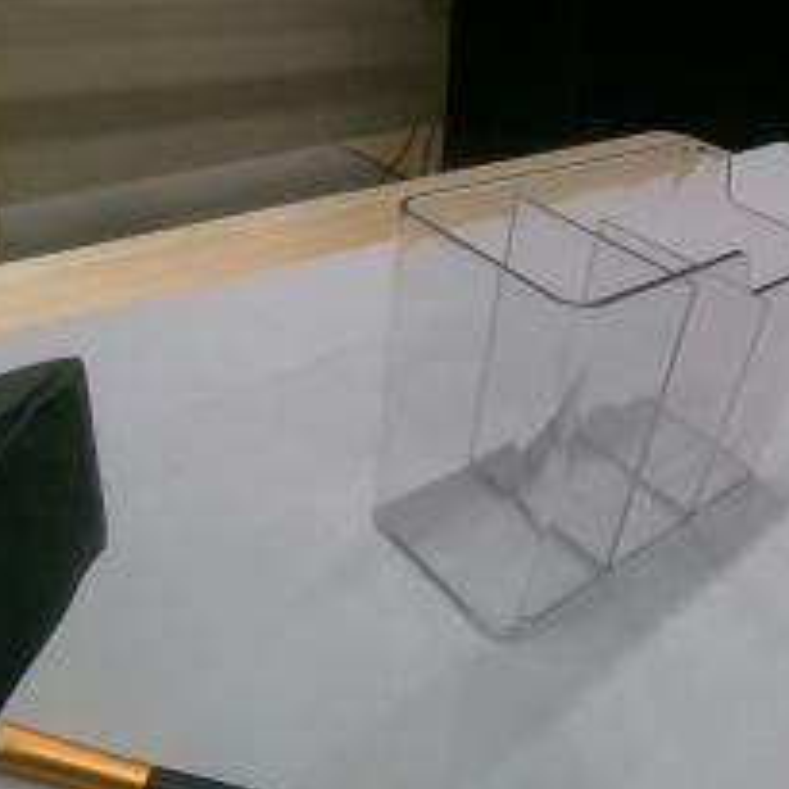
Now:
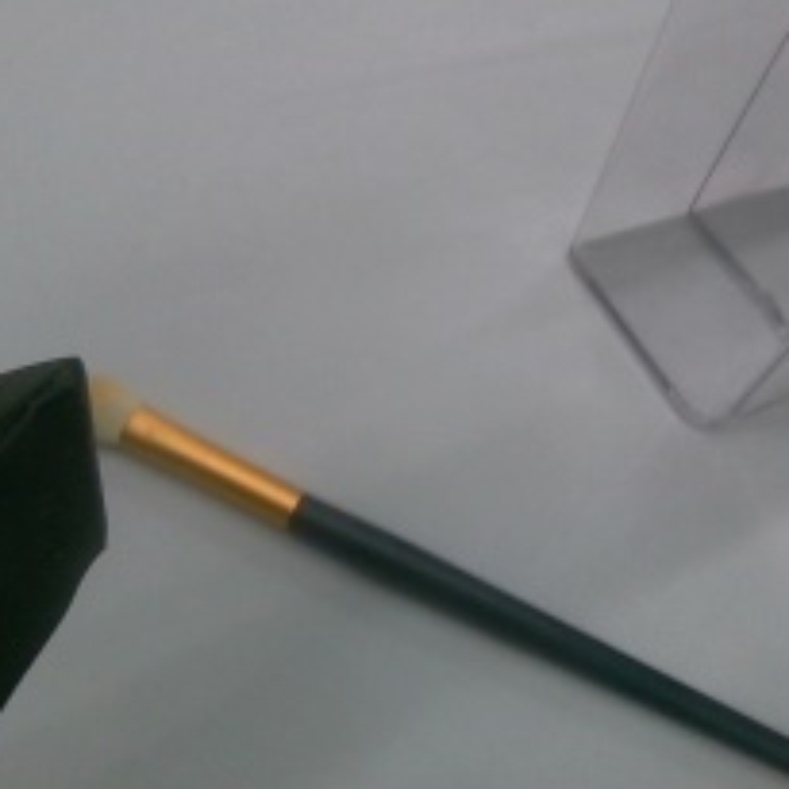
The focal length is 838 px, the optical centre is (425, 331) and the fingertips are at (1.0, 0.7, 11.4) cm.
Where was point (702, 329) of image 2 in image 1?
[490, 556]
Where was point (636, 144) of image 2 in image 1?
[398, 421]
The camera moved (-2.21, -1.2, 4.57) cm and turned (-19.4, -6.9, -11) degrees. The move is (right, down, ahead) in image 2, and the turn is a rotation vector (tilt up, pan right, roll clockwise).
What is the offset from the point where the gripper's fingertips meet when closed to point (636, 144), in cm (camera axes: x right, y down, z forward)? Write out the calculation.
Same point in image 1: (398, 421)
Lens distortion: small
Corrected for the turn = (398, 421) rotated by (19.4, 6.9, 11) degrees = (511, 138)
Parallax in x = 511 - 636 = -125 px
Pixels from centre = 511 - 425 = 86 px
Depth = (focal length × move right - pixels from centre × move ahead) / parallax = (838 × (-2.21) - 86 × 4.57) / (-125) = (-1851.98 - 393.02) / (-125) = -2245 / (-125) = 18.0 cm
Right of the camera = (x - centre x) × depth / focal length = (636 - 425) × 18.0 / 838 = 4.5 cm
Down from the camera = (y - centre y) × depth / focal length = (144 - 331) × 18.0 / 838 = -4.0 cm
From the fingertips = (right, down, depth) - fingertips = (4.5, -4.0, 18.0) - (1.0, 0.7, 11.4) = (3.5, -4.7, 6.6) cm
Between the fingers? no
